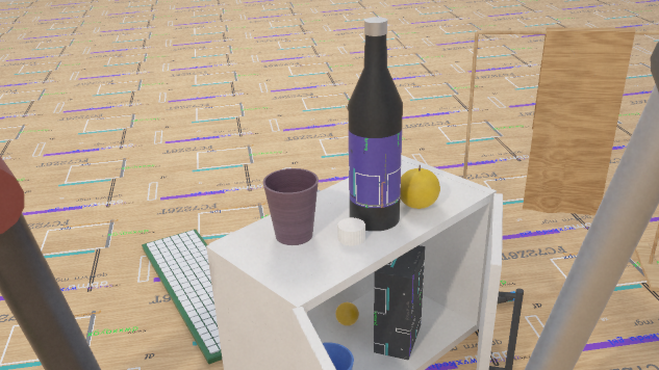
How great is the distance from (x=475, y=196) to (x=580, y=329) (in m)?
0.358

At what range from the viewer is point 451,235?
1173 mm

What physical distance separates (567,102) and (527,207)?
8.90 inches

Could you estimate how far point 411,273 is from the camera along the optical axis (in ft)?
3.454

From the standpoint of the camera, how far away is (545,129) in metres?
1.263

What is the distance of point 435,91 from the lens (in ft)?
7.579

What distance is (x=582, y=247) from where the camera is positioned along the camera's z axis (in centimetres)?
72.2

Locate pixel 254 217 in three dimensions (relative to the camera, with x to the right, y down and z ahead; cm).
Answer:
(-18.1, 7.9, 159.0)

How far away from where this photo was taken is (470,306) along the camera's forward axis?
1.199 metres

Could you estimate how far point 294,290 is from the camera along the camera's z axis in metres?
0.863

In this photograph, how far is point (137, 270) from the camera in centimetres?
140.3

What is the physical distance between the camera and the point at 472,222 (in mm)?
1128

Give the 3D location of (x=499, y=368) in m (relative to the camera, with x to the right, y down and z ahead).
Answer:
(0.259, 0.281, 1.021)

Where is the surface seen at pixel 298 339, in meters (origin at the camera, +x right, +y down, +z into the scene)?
(-0.039, 0.195, 0.829)
